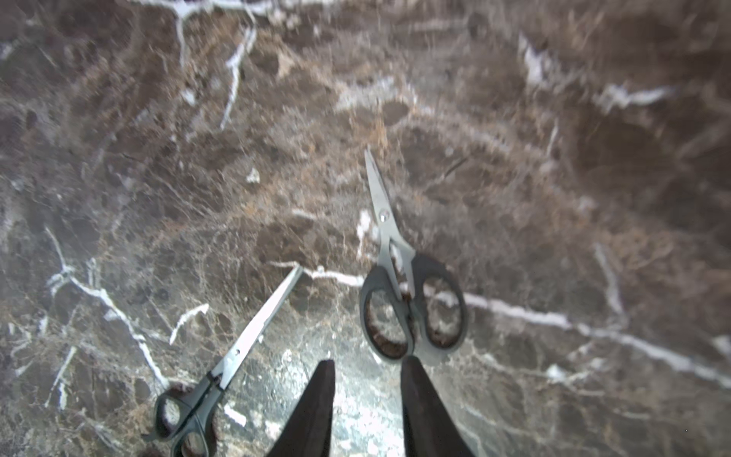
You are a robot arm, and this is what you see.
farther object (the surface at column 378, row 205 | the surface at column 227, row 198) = the surface at column 227, row 198
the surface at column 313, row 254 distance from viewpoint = 16.5 centimetres
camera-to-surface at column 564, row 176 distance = 13.6 centimetres
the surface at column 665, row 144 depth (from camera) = 12.7 centimetres
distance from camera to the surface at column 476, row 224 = 14.4 centimetres
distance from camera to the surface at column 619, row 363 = 12.6 centimetres
